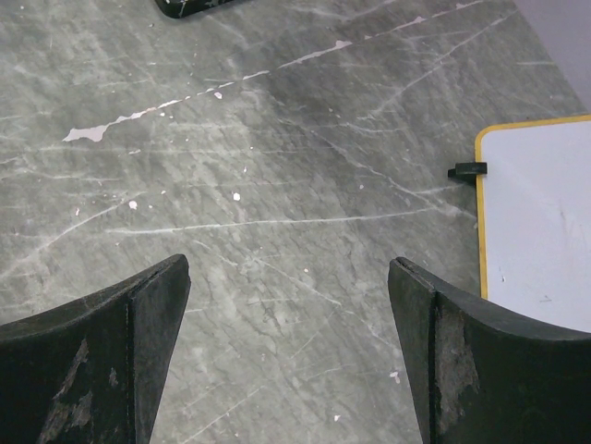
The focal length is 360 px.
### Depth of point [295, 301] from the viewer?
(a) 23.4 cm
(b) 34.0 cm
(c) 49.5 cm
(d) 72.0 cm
(b)

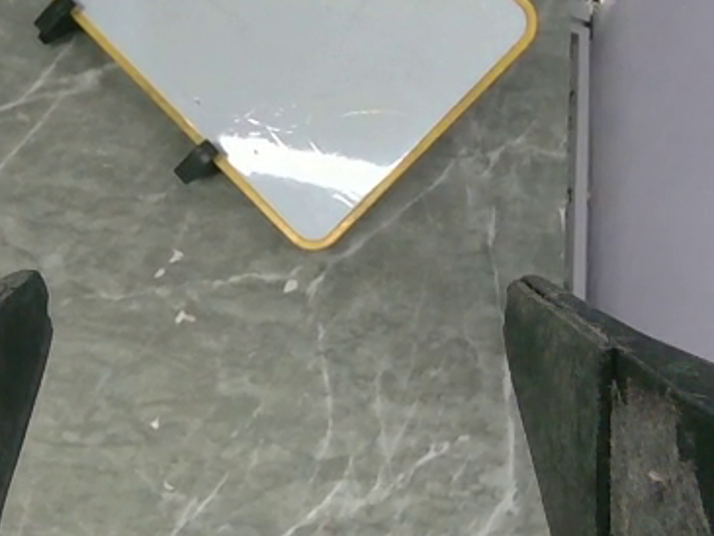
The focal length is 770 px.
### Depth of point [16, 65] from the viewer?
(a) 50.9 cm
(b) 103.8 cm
(a)

